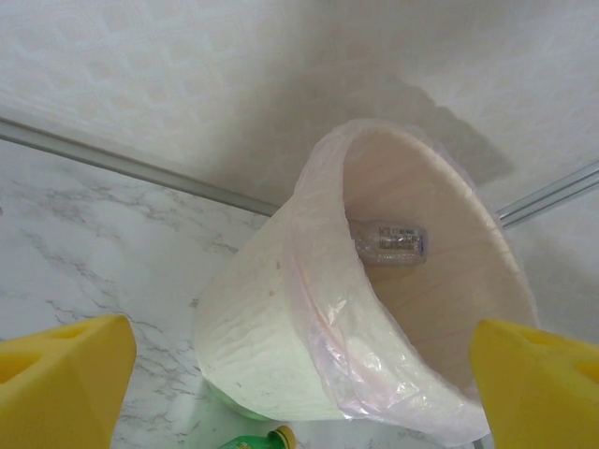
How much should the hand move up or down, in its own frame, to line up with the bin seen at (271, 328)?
0.155 m down.

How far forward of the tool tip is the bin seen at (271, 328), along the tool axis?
Approximately 0.154 m.

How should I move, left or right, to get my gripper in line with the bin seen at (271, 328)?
Left.

